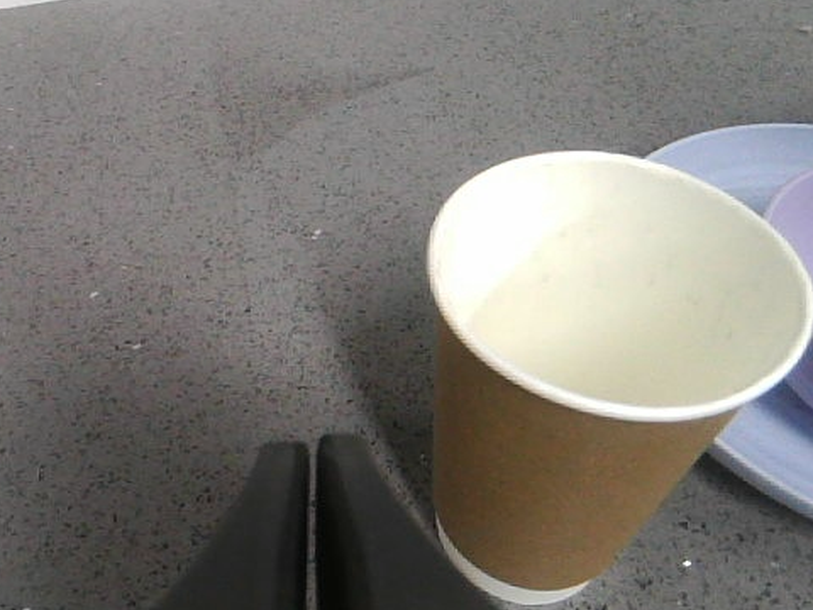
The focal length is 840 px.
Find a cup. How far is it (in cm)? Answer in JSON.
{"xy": [580, 422], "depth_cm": 18.1}
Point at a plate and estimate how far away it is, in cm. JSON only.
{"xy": [783, 461], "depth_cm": 30.0}
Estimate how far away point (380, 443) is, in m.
0.314
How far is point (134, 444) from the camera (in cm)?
31.3
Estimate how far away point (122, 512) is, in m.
0.295
